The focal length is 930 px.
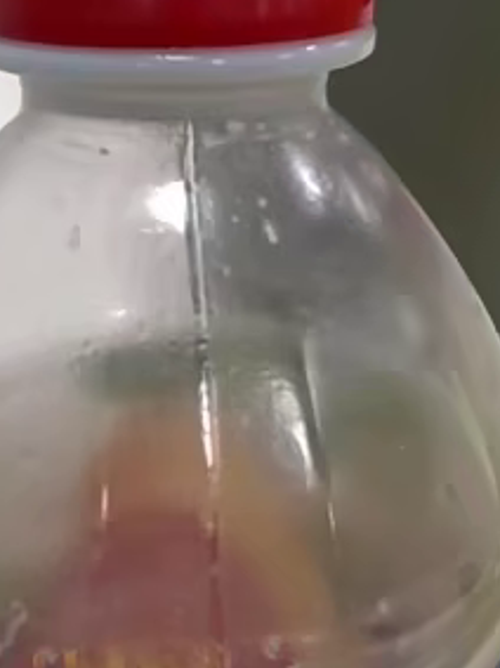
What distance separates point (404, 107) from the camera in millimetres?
295

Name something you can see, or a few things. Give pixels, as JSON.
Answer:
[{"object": "bottle", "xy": [182, 437]}]

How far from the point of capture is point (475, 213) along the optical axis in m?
0.327

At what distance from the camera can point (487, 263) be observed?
0.346 m

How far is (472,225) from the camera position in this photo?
1.086ft
